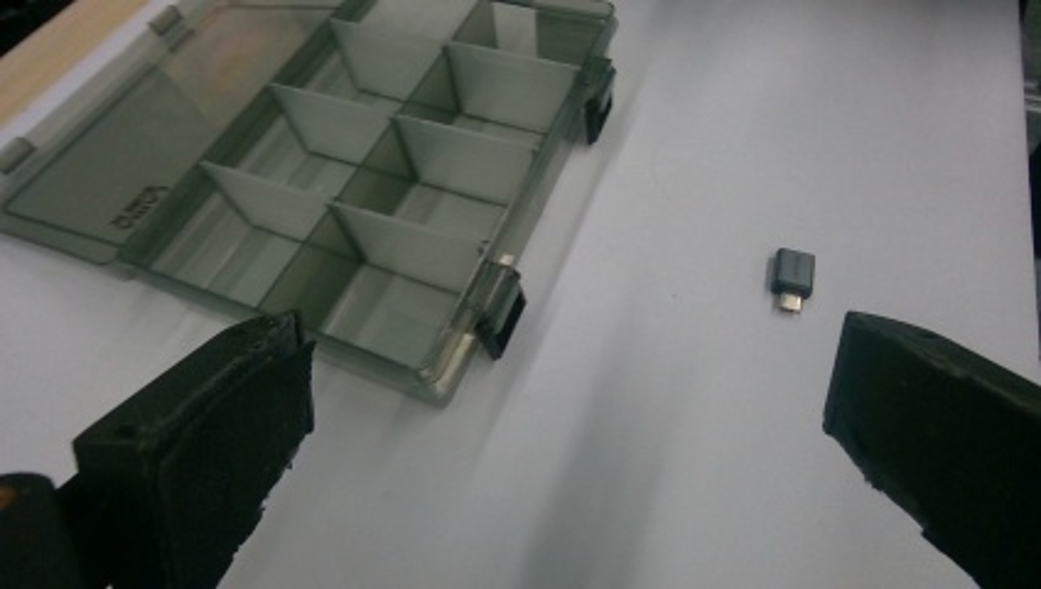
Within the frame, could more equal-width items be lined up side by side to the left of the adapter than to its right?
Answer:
yes
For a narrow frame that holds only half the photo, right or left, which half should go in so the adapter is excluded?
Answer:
left
